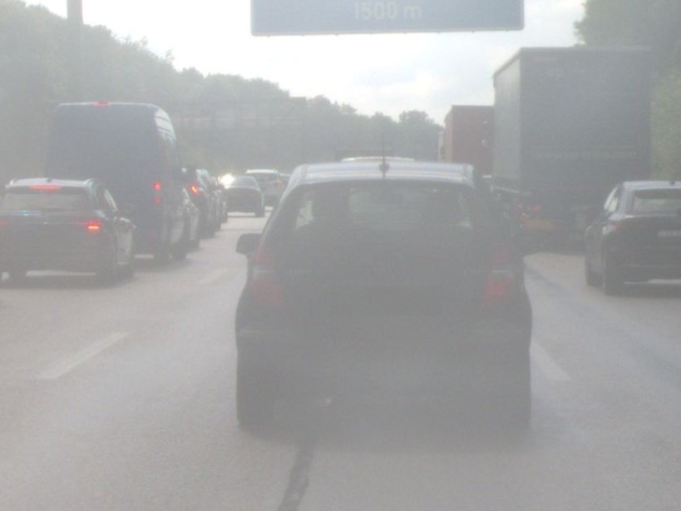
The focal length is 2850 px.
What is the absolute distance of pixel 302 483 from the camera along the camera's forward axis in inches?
551

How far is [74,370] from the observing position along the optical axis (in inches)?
851

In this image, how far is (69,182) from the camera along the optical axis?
3783 centimetres

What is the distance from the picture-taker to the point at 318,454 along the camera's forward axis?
1588 centimetres
